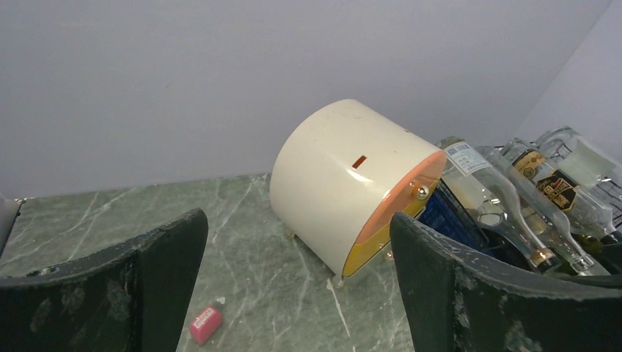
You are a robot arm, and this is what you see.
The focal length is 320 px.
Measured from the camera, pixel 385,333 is 49.5 centimeters away.
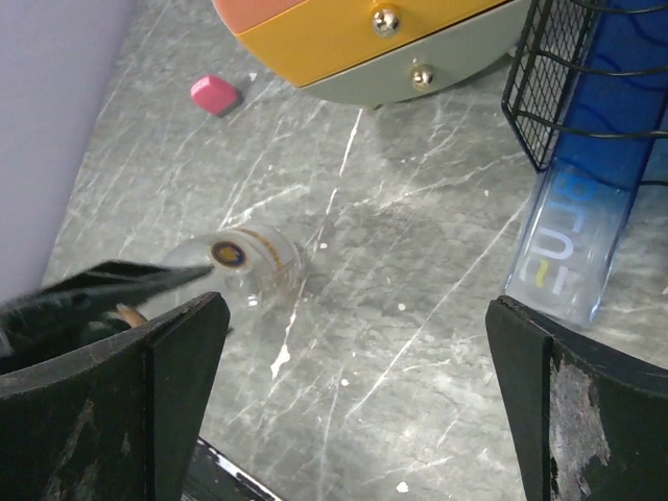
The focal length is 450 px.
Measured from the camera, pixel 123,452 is 9.4 centimeters away.
